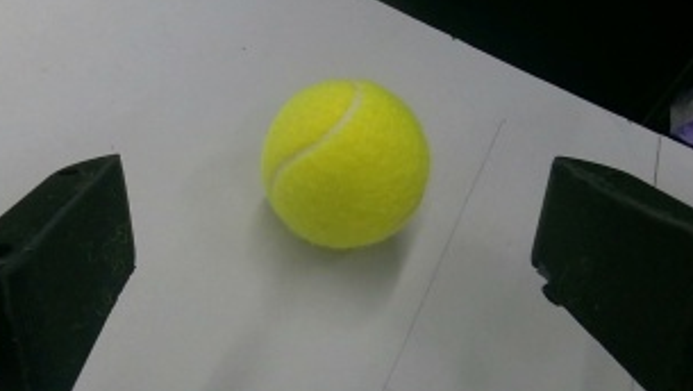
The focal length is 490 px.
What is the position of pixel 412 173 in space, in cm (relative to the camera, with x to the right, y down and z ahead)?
(2.3, -0.8, 18.2)

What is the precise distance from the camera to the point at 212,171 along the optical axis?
0.225m

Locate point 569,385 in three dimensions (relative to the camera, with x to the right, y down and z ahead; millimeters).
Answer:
(91, 78, 206)

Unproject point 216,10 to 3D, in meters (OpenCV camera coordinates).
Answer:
(-0.080, -0.114, 0.304)

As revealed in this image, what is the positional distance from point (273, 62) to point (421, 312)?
0.544 feet

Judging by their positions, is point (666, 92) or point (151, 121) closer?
point (151, 121)

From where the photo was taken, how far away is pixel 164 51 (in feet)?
0.879

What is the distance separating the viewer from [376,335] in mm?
196

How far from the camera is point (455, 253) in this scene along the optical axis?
9.22 inches

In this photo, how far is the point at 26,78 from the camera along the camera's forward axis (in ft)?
0.748

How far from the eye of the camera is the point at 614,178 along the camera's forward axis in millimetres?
80

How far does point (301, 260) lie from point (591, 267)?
0.471 ft

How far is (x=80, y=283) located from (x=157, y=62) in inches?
8.18

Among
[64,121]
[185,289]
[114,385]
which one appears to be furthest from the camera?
[64,121]

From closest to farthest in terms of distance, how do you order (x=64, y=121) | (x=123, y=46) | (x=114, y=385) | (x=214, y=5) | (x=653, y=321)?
(x=653, y=321), (x=114, y=385), (x=64, y=121), (x=123, y=46), (x=214, y=5)

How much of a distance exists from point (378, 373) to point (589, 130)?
0.738 ft

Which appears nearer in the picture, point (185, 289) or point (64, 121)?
point (185, 289)

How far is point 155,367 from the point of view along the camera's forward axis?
0.163m

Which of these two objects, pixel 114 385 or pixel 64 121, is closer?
pixel 114 385

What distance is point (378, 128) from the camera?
0.175 m

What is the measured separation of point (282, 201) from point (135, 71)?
129 millimetres

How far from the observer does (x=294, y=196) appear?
17.8cm

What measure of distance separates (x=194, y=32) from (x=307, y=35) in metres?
0.070
